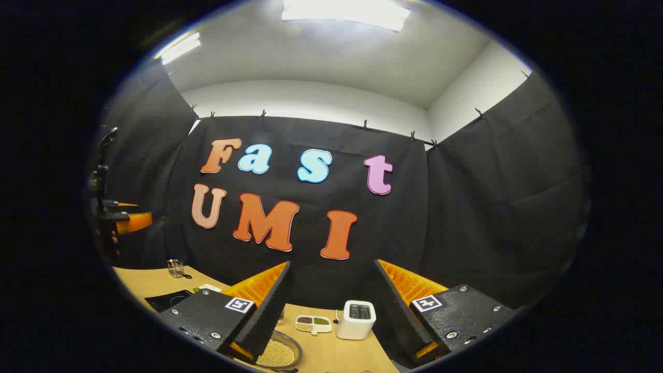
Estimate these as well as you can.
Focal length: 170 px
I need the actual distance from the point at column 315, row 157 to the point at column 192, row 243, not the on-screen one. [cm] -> 95.5 centimeters
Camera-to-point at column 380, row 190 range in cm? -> 92.0 centimeters
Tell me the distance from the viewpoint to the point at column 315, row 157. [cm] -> 93.3 centimeters
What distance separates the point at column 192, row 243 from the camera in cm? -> 76.0 centimeters
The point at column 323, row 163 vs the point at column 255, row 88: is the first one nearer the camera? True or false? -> true
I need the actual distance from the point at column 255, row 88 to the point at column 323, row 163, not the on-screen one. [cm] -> 185.6 centimeters
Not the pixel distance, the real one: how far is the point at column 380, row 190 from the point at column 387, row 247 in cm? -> 35.9 centimeters
